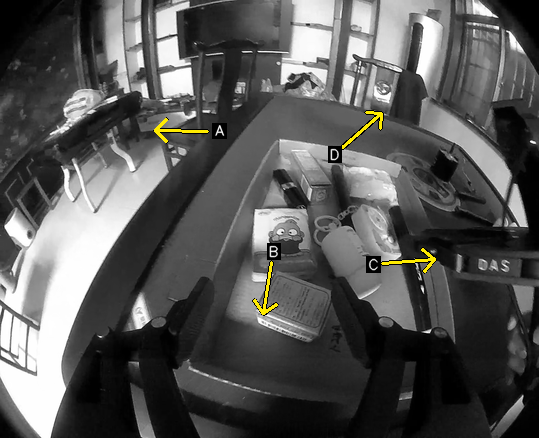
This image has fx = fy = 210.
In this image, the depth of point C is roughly 0.124 meters.
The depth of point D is 0.611 meters.
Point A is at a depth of 1.905 meters.
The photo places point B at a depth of 0.133 meters.
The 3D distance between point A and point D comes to 2.272 meters.
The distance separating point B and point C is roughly 0.138 meters.
